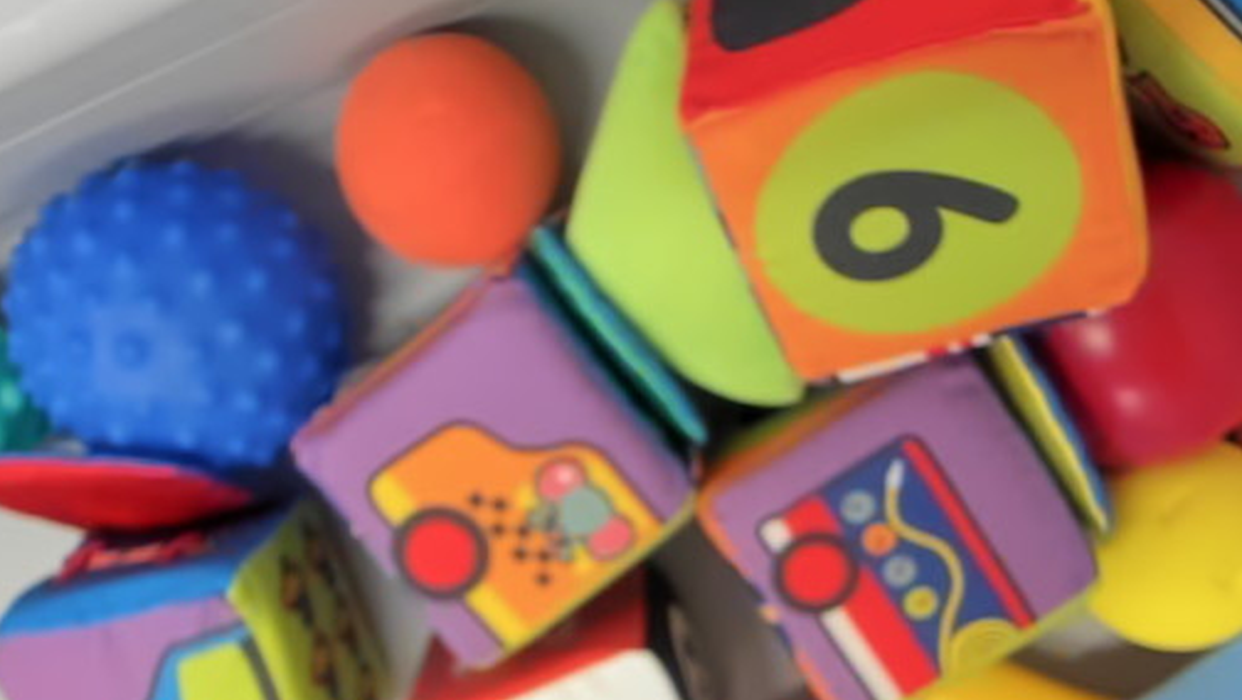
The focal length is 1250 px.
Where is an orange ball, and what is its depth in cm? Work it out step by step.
Position in the image: (447, 144)
Opposite edges: (447, 35), (447, 264)
Span in the image = 264 - 35 = 229 px
Actual span ~ 5.7 cm
Depth = focal length * actual span / span in the image = 1250 * 5.7 / 229 = 31.1 cm
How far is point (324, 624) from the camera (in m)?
0.358
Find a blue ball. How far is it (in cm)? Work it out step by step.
Position in the image: (178, 311)
Opposite edges: (157, 455), (201, 165)
Span in the image = sqrt((201 - 157)**2 + (455 - 165)**2) = 293 px
Actual span ~ 7.4 cm
Depth = focal length * actual span / span in the image = 1250 * 7.4 / 293 = 31.6 cm
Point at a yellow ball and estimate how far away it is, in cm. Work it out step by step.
Position in the image: (1196, 558)
Opposite edges: (1193, 457), (1193, 649)
Span in the image = 649 - 457 = 192 px
Actual span ~ 5.4 cm
Depth = focal length * actual span / span in the image = 1250 * 5.4 / 192 = 35.2 cm
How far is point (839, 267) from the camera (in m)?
0.268
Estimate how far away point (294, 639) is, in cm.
33.6
